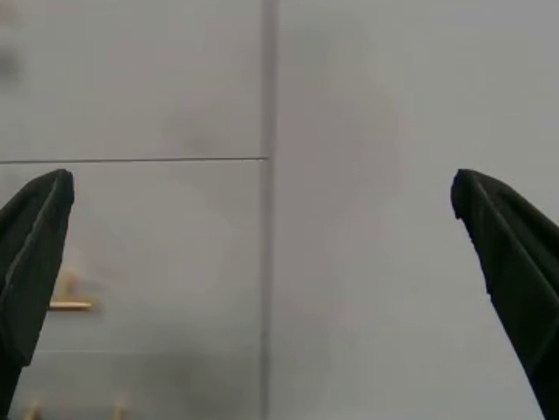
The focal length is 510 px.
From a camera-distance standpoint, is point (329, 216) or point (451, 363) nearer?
point (329, 216)

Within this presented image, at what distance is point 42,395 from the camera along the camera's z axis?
0.537m

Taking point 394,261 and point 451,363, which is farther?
point 451,363

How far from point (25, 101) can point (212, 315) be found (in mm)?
244

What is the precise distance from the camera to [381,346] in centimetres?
50.0

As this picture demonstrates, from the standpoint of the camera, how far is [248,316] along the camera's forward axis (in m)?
0.446

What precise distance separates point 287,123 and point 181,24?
0.279 ft

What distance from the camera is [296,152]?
0.316 metres

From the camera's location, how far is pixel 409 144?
0.319 m

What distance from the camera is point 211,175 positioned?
0.323 m

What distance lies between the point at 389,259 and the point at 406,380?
8.61 inches

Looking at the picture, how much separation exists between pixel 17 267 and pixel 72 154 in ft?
0.765

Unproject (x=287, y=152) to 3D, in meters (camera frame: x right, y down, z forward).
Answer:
(0.004, -0.036, 0.315)

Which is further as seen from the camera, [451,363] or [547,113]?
[451,363]

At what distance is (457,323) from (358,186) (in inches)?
8.22

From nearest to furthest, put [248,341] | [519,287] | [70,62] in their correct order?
1. [519,287]
2. [70,62]
3. [248,341]

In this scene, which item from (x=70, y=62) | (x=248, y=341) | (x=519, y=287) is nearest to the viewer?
(x=519, y=287)

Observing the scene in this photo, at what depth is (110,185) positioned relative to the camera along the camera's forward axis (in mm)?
321

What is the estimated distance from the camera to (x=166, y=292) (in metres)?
0.410

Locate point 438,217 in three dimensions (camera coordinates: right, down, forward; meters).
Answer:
(0.111, 0.005, 0.370)

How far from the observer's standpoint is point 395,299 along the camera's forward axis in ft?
1.453

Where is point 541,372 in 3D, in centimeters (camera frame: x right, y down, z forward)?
(4.7, 2.9, 9.6)

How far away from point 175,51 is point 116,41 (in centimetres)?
3.1
